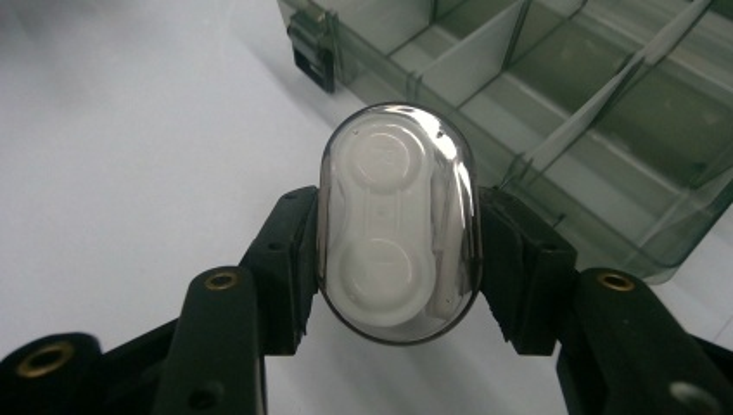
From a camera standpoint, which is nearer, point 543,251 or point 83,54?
point 543,251

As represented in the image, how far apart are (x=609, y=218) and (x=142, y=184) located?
20.2 cm

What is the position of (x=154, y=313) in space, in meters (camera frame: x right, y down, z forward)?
(-0.083, 0.042, 0.147)

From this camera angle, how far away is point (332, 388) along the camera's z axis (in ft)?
0.43

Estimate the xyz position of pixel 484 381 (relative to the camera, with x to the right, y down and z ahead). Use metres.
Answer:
(0.041, 0.060, 0.128)

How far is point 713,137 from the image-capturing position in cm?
15.7

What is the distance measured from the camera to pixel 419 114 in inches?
3.58

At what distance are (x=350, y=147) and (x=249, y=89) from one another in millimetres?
129

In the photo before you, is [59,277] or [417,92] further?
[59,277]

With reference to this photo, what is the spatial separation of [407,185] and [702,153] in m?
0.15

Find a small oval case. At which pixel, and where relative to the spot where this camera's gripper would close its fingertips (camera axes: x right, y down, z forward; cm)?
[396,222], offset (-0.2, -0.3, -3.1)

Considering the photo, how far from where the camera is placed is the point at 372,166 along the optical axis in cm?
8.5

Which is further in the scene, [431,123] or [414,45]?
[414,45]

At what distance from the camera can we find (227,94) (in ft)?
0.63

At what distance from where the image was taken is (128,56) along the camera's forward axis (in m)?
0.21

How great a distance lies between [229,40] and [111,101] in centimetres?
7.0

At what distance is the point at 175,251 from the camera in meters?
0.16

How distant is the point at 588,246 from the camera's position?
11.1 centimetres
